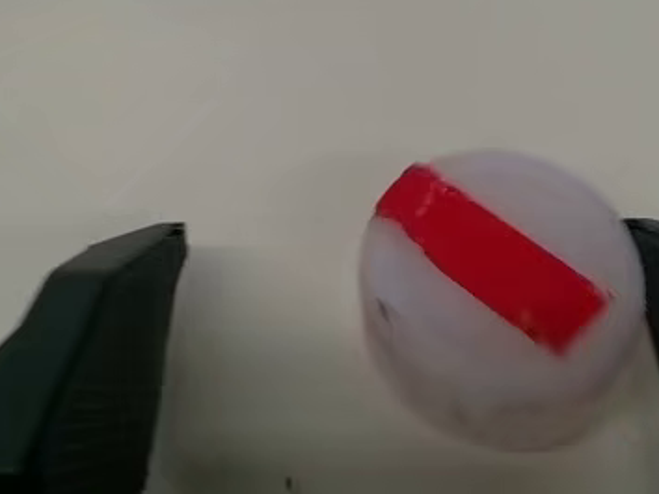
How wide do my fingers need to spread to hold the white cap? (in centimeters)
3.4
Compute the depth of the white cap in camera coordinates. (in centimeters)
8.4
